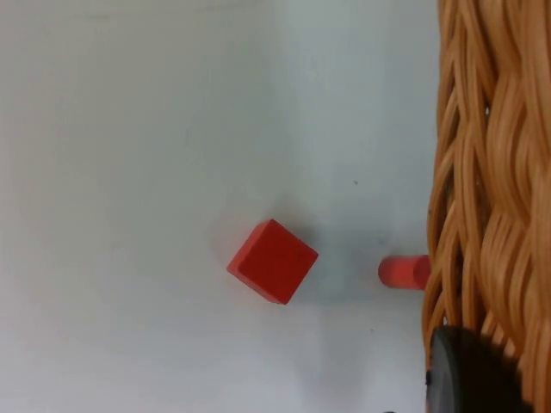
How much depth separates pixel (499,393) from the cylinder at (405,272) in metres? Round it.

0.34

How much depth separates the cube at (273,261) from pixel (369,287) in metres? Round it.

0.08

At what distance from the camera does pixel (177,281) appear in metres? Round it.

0.43

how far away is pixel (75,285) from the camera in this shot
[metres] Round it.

0.41

